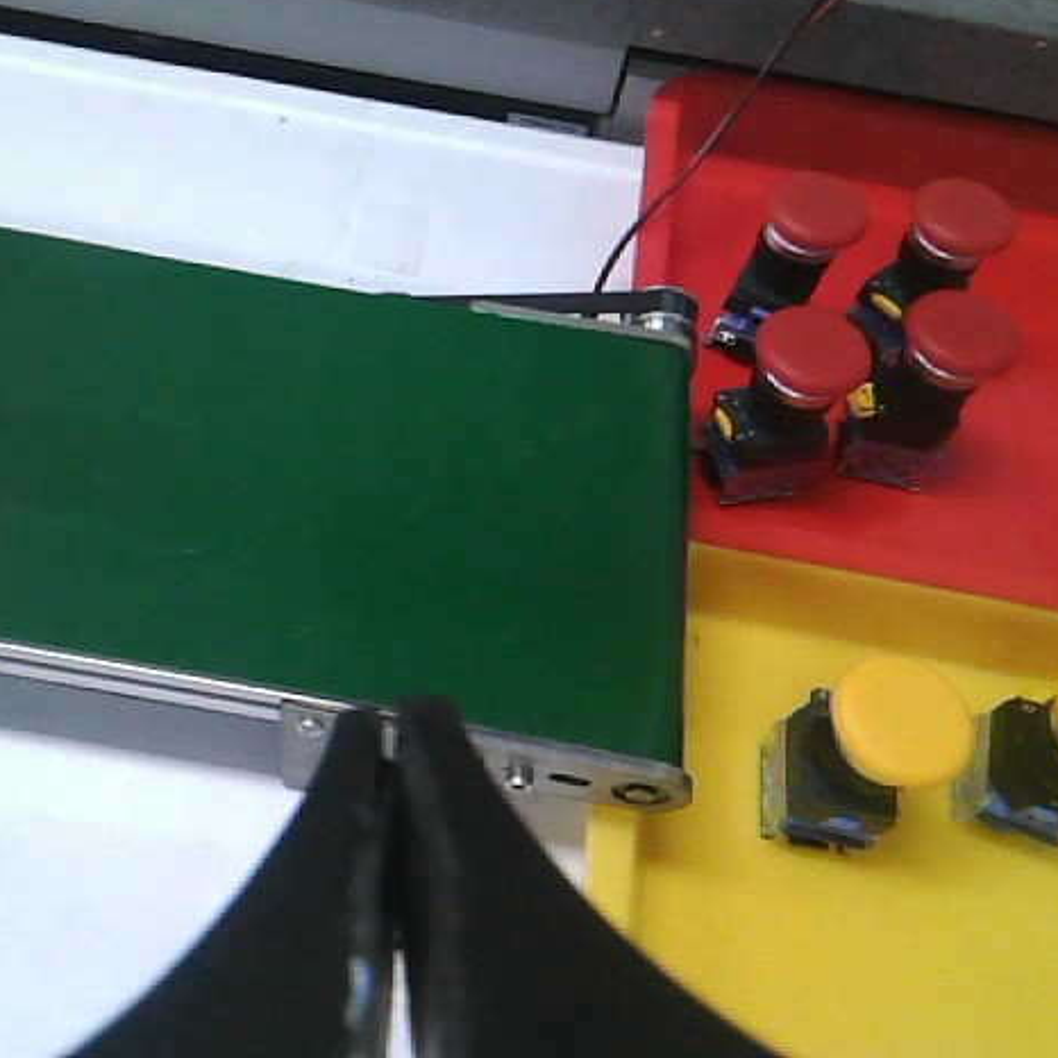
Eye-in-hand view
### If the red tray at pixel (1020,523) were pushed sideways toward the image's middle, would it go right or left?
left

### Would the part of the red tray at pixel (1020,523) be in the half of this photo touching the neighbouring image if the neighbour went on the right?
yes

